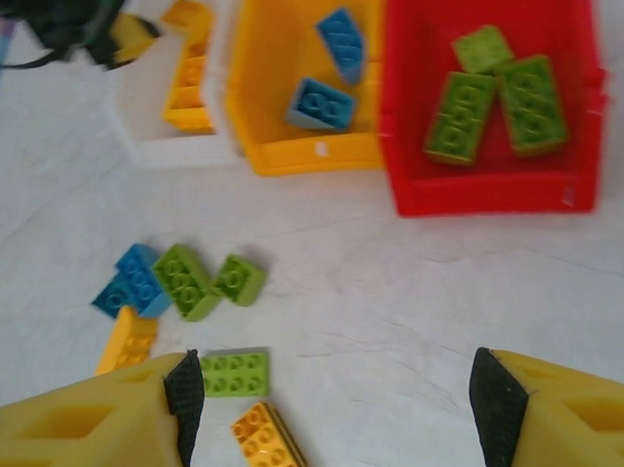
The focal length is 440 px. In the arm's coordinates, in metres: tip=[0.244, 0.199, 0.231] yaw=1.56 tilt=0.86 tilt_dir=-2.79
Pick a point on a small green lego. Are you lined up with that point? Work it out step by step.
Small green lego: pixel (537, 129)
Where the gripper would land, going straight down: (466, 362)
Gap right in the picture ≈ 0.064 m
Gap up in the picture ≈ 0.144 m
Picture right, in the arm's axes = (cos(yaw), sin(yaw)) = (cos(1.56), sin(1.56)) = (0.011, 1.000)
Picture up, in the arm's axes = (-sin(yaw), cos(yaw)) = (-1.000, 0.011)
Move = gap right × picture right + gap up × picture up = 0.064 × (0.011, 1.000) + 0.144 × (-1.000, 0.011) = (-0.143, 0.066) m
New position = tip + move = (0.244, 0.199) + (-0.143, 0.066) = (0.101, 0.265) m
Length of the move = √((-0.143)² + 0.066²) = 0.157 m
Lined up (within 0.02 m)? 0.157 ≥ 0.02, so no
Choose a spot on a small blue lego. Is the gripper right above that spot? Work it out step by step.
Small blue lego: pixel (339, 32)
Where the gripper would land, going straight down: (466, 362)
Gap right in the picture ≈ -0.070 m
Gap up in the picture ≈ 0.264 m
Picture right, in the arm's axes = (cos(yaw), sin(yaw)) = (cos(1.56), sin(1.56)) = (0.011, 1.000)
Picture up, in the arm's axes = (-sin(yaw), cos(yaw)) = (-1.000, 0.011)
Move = gap right × picture right + gap up × picture up = -0.070 × (0.011, 1.000) + 0.264 × (-1.000, 0.011) = (-0.265, -0.067) m
New position = tip + move = (0.244, 0.199) + (-0.265, -0.067) = (-0.021, 0.132) m
Length of the move = √((-0.265)² + (-0.067)²) = 0.273 m
Lined up (within 0.02 m)? 0.273 ≥ 0.02, so no
